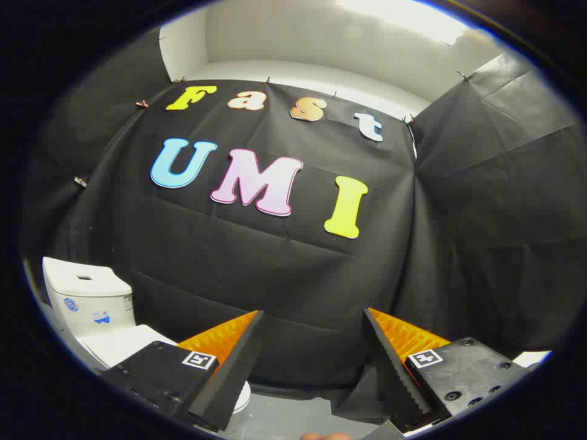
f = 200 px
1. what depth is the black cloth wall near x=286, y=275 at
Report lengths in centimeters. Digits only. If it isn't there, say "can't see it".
78.6
